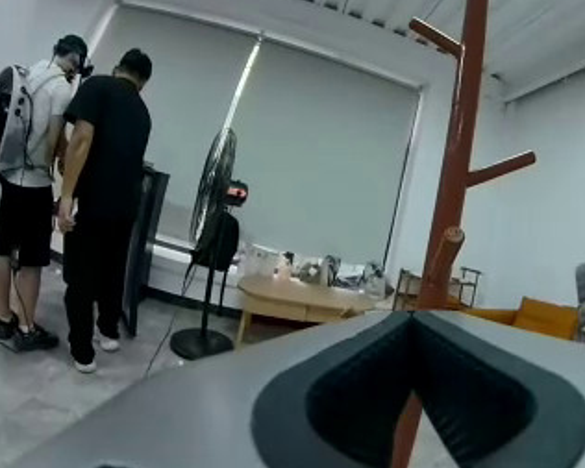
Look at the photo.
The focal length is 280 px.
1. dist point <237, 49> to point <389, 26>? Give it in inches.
approx. 58.8 in
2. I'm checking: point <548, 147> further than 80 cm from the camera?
yes
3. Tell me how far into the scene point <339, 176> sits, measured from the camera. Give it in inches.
approx. 102.3 in
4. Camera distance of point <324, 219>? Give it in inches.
approx. 104.6 in
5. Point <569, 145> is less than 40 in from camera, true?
no
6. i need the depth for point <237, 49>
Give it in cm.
approx. 246.6 cm
